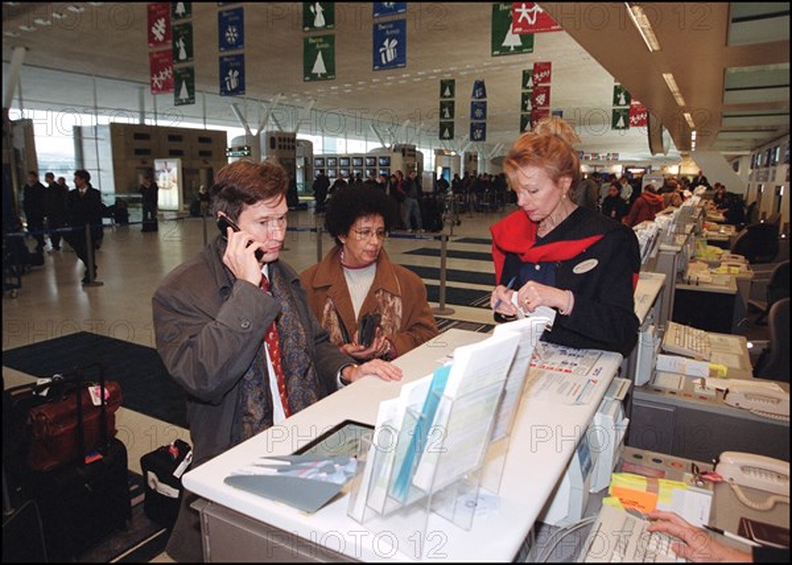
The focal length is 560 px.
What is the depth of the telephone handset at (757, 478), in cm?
196.5
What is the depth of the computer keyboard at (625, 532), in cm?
143.9
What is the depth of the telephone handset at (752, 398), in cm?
266.8
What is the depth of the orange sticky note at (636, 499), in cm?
179.4
